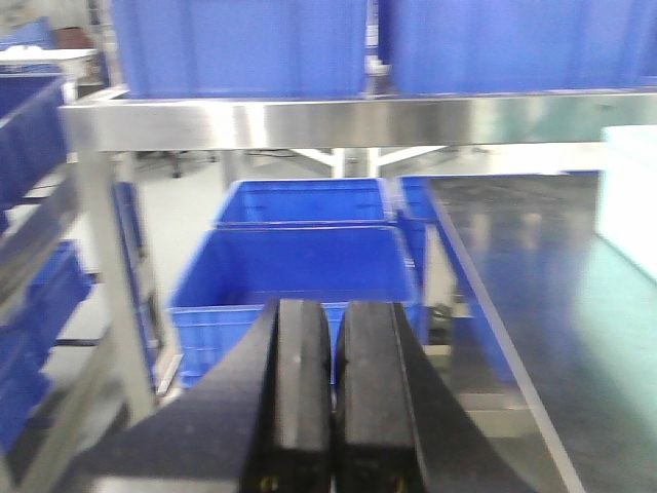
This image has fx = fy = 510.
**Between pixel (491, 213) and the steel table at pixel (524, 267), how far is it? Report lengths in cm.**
Roughly 12.0 centimetres in a straight line.

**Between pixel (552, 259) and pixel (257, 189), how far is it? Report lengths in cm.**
Roughly 104.4 centimetres in a straight line.

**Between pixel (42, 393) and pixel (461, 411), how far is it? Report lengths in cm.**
Roughly 127.9 centimetres in a straight line.

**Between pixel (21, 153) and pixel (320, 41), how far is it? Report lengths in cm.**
Roughly 75.6 centimetres in a straight line.

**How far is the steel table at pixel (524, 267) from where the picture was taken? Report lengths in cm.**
The camera is 43.9 centimetres from the steel table at pixel (524, 267).

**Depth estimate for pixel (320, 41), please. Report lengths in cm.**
Around 63.2 centimetres.

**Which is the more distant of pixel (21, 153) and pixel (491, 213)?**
Probably pixel (21, 153).

